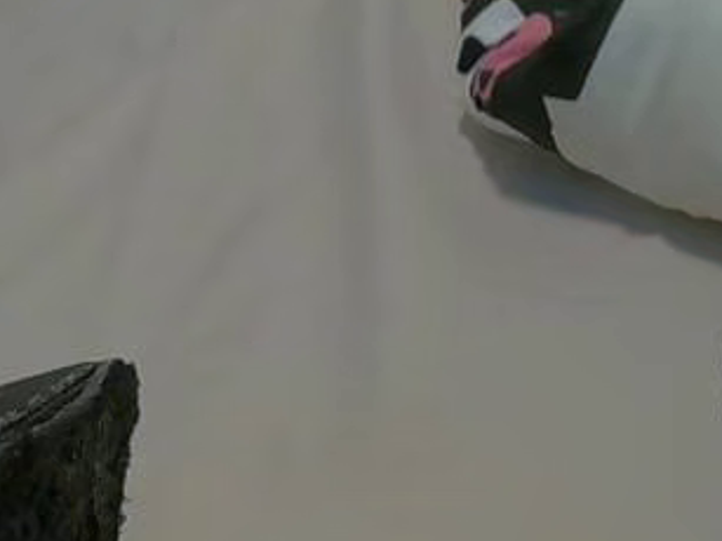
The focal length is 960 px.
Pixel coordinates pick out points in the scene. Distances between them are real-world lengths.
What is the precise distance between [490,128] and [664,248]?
0.273 feet

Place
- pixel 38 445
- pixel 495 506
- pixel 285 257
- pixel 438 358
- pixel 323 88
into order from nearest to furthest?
pixel 38 445 < pixel 495 506 < pixel 438 358 < pixel 285 257 < pixel 323 88

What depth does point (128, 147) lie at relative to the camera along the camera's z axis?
497mm

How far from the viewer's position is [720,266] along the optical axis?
0.309 metres

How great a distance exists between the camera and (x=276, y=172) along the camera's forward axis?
436mm

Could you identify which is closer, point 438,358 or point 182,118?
point 438,358

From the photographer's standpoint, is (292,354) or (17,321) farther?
(17,321)

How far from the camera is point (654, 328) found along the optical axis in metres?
0.303

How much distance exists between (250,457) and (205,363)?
54mm

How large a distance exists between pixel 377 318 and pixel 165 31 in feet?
0.986

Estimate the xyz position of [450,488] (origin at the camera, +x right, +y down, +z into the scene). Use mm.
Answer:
(26, 65, 290)

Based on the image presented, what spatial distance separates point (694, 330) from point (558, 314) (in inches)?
1.73

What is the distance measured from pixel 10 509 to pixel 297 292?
30.4cm

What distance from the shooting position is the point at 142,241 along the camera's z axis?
17.19 inches

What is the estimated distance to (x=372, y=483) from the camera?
0.301 meters

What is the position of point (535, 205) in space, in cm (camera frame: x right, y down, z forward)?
(6.3, -2.3, 35.8)

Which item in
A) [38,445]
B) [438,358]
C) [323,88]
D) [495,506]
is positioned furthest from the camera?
[323,88]

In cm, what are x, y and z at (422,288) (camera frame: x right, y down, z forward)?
(2.2, 0.7, 35.1)

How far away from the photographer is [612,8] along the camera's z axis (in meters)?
0.290

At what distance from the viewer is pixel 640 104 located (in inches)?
11.43

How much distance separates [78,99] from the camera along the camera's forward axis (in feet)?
1.806

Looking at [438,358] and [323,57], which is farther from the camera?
[323,57]

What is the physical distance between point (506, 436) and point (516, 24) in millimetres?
157
